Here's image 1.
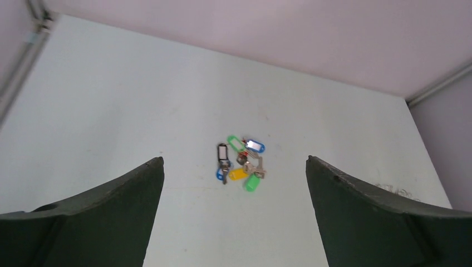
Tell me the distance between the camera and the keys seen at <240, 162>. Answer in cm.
I'd estimate 53.5 cm.
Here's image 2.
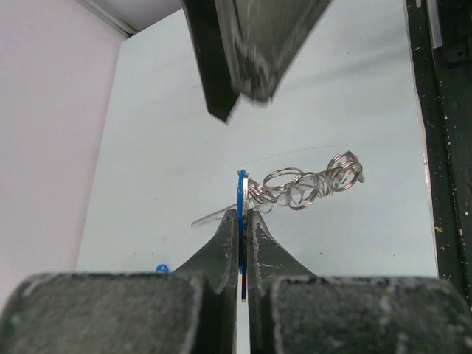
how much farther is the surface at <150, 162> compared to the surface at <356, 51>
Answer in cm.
Roughly 20.6 cm.
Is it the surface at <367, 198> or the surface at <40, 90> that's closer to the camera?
The surface at <367, 198>.
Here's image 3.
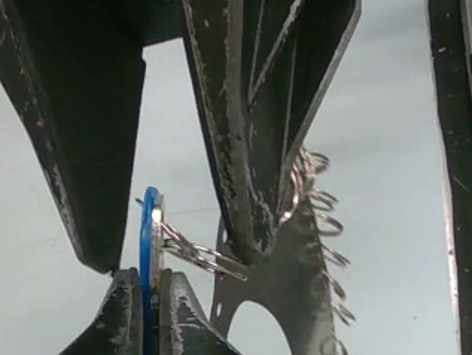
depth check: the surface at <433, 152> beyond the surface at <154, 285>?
yes
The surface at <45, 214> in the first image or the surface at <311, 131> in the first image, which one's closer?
The surface at <45, 214> in the first image is closer.
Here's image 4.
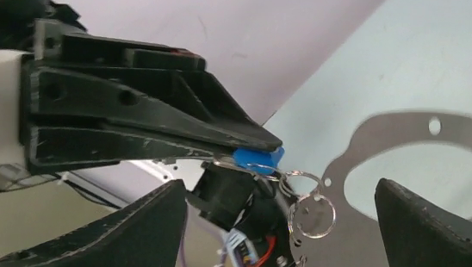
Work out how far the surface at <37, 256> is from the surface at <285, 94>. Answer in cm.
About 79.4 cm, straight-line.
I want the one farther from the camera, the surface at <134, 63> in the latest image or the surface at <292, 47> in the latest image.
The surface at <292, 47> in the latest image is further.
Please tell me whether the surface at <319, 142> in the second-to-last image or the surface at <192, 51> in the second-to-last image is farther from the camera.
Farther: the surface at <319, 142> in the second-to-last image
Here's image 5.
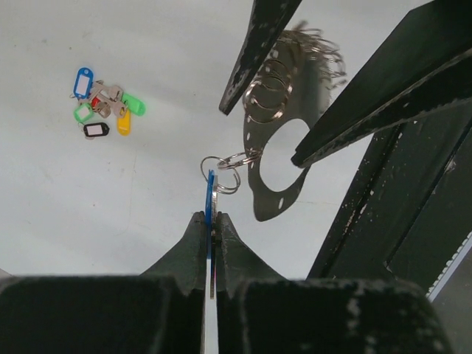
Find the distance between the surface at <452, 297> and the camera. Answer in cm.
41.9 cm or so.
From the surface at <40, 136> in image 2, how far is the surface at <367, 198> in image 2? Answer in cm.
67.5 cm
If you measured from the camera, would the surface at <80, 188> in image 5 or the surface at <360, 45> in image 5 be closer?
The surface at <360, 45> in image 5 sits closer.
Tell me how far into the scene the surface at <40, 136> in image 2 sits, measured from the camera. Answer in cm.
It's 70.3 cm away.
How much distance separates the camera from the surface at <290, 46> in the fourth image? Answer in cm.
80.3 cm or so.
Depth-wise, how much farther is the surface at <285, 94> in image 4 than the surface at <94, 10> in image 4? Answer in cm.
That's about 15.9 cm.
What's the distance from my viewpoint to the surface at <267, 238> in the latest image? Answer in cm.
About 47.2 cm.
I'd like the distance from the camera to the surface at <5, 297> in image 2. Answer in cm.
Roughly 61.4 cm.
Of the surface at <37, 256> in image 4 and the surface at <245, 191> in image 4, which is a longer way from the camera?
The surface at <245, 191> in image 4 is farther.
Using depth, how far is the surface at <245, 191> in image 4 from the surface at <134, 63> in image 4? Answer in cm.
About 31.9 cm apart.
